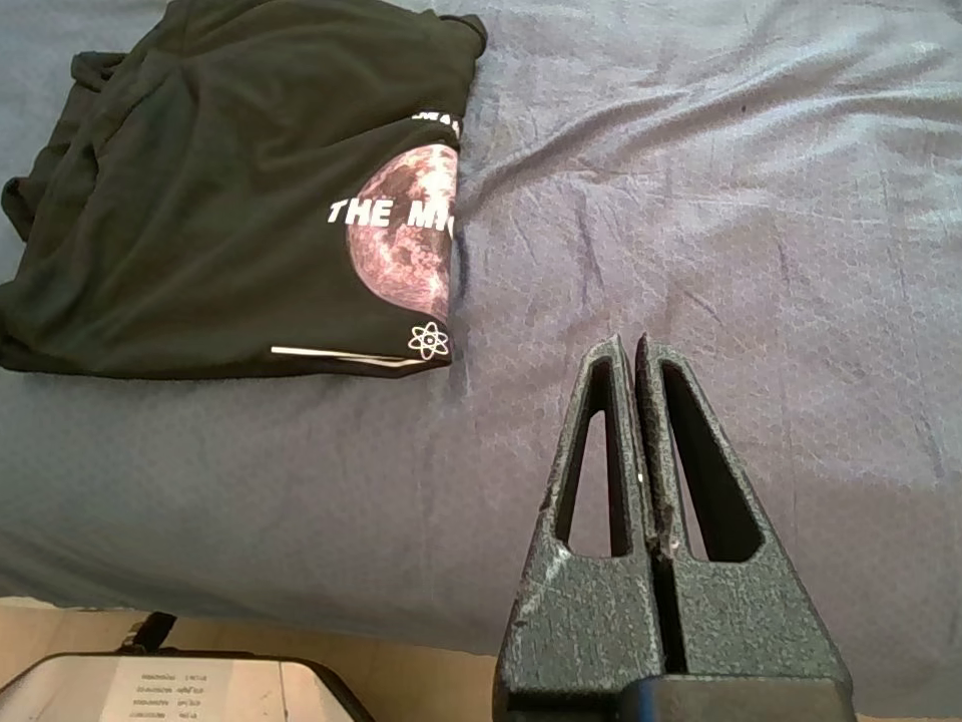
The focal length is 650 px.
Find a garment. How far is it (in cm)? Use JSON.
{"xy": [223, 190], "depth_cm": 38.7}
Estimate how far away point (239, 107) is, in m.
0.415
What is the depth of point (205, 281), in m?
0.350
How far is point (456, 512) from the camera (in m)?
0.316
